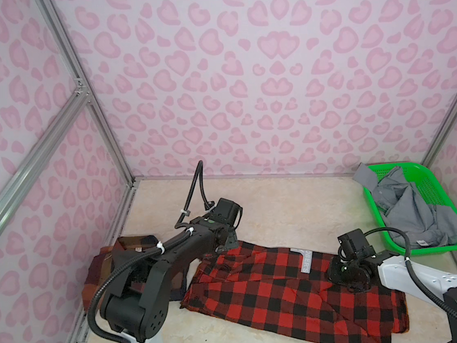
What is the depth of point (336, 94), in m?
1.00
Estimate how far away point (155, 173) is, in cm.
124.7
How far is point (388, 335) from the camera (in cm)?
83.2
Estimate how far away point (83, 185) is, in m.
0.97
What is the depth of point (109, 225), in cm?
113.3
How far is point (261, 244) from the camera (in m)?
1.03
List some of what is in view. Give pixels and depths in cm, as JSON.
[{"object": "green plastic basket", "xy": [416, 173], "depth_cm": 113.4}, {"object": "grey shirt", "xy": [412, 222], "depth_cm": 103.8}]
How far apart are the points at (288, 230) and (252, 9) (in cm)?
67.7
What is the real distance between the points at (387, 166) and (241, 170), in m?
0.56
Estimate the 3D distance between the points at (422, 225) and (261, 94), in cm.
69.8
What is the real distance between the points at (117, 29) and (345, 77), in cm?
68.0
